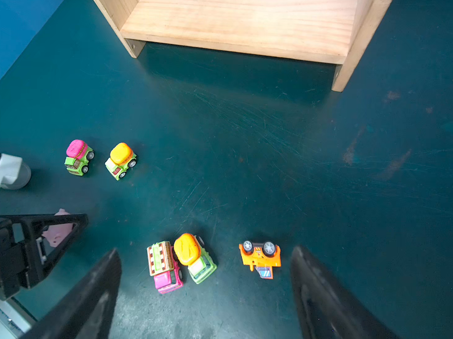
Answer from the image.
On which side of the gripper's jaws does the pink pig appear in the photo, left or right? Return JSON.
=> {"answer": "left"}
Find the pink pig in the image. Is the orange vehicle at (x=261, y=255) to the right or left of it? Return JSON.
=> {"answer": "right"}
